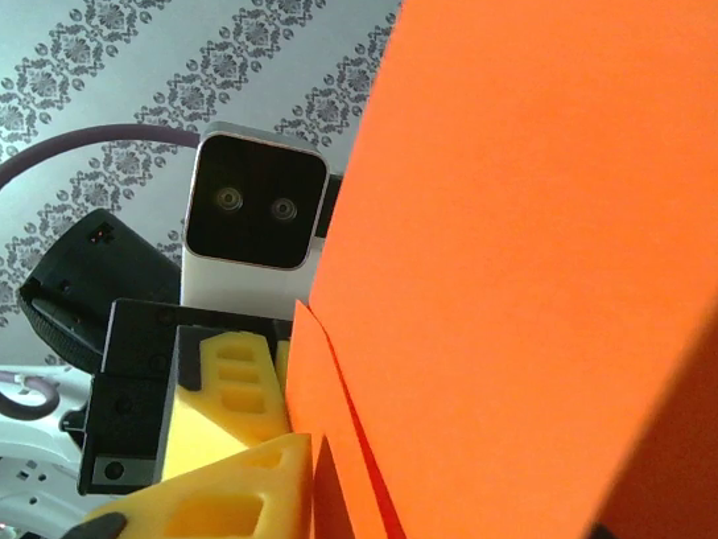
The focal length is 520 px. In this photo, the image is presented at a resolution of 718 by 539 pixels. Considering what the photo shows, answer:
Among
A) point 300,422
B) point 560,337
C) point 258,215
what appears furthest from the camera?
point 258,215

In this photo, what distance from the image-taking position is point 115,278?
22.8 centimetres

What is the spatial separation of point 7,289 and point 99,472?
1.885 ft

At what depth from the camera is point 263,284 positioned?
0.179 meters

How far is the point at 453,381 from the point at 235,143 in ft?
0.406

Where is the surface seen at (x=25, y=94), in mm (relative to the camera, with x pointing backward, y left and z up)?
(-620, 414, 217)

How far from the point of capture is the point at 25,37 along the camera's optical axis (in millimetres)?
614

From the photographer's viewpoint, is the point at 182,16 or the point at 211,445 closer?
the point at 211,445

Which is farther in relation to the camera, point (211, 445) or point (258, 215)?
point (258, 215)

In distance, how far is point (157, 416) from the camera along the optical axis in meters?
0.169

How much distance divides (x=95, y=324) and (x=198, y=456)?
142 mm

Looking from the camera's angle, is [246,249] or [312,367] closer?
[312,367]

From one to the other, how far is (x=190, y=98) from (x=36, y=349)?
37.4cm

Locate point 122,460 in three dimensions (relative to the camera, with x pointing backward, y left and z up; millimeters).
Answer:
(-168, 78, -63)

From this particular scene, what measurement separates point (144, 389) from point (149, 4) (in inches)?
24.82

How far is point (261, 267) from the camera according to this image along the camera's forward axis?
0.177m

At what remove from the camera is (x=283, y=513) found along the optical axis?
65 mm

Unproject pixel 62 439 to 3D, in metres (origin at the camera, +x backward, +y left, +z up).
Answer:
(-0.292, 0.171, -0.098)

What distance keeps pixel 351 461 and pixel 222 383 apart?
60 millimetres

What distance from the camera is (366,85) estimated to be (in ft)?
2.338

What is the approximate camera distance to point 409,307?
0.076 meters

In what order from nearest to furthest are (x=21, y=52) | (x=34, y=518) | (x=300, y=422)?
(x=300, y=422) < (x=34, y=518) < (x=21, y=52)

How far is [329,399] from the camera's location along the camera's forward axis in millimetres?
93
